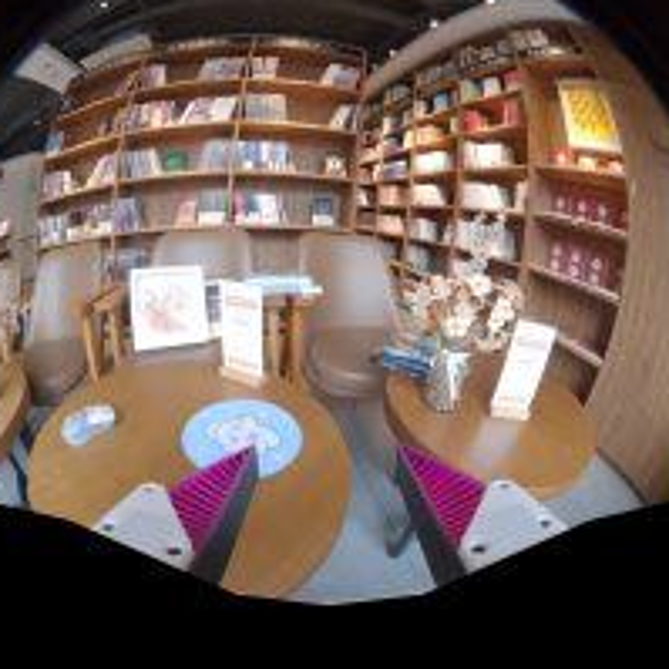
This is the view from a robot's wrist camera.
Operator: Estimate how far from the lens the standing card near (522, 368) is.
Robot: ~51.4 centimeters
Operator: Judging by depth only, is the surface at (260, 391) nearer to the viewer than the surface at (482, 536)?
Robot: no
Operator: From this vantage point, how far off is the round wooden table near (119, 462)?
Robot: ~32.8 centimeters
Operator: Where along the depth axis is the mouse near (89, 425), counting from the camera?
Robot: ~34.3 centimeters
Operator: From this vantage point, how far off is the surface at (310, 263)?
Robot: ~121.2 centimeters
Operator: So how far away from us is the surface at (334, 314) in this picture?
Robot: ~123.8 centimeters
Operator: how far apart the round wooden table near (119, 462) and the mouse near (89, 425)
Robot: ~9.4 centimeters
